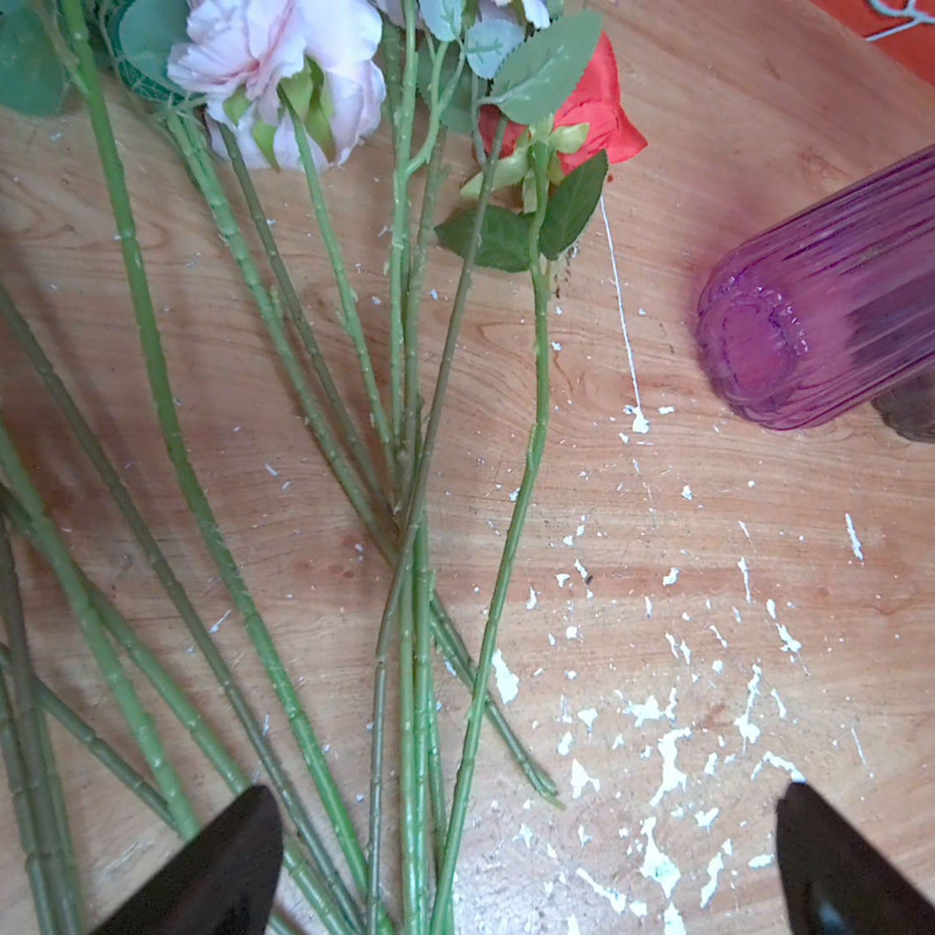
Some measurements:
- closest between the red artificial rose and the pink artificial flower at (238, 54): pink artificial flower
